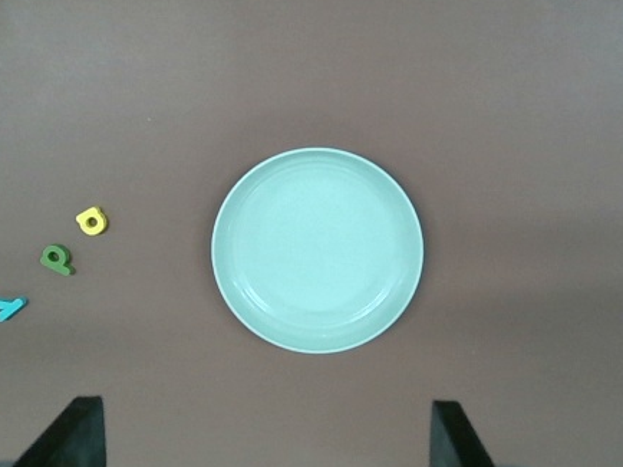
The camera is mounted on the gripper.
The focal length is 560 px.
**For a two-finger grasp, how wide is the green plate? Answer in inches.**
approx. 7.9 inches

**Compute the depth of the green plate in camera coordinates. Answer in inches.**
approx. 21.4 inches

